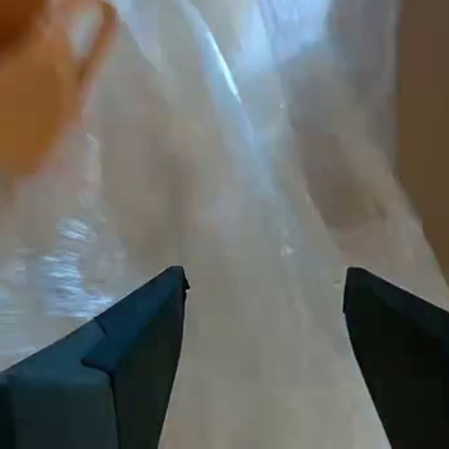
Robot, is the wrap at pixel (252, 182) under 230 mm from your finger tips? yes
